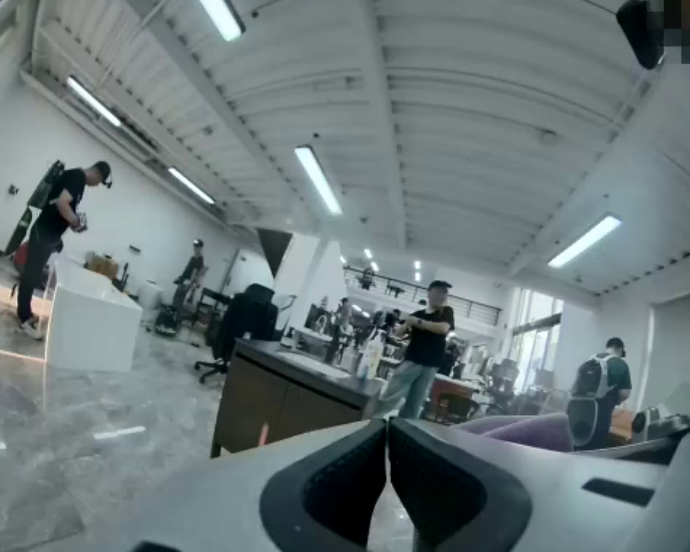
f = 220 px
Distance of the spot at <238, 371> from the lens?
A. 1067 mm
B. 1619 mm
A
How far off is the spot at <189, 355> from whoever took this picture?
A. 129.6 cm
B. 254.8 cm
B
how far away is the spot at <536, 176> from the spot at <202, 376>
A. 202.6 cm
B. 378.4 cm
B
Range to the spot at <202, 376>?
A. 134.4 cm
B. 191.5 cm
B
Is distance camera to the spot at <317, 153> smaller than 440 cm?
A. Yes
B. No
A
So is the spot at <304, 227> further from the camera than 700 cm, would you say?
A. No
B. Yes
A
